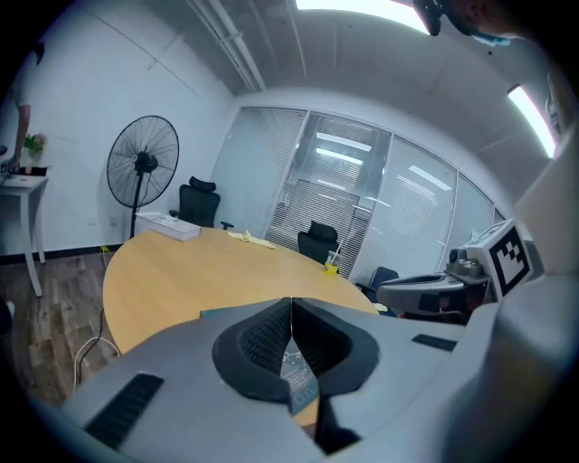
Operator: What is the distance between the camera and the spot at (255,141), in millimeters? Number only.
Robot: 1582
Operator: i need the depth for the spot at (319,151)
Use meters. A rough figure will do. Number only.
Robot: 1.45
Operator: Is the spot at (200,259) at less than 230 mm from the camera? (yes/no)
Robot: no
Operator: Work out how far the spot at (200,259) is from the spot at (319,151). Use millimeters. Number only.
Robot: 1604
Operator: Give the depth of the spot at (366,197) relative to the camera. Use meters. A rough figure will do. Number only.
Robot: 1.36
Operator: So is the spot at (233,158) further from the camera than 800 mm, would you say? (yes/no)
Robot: yes
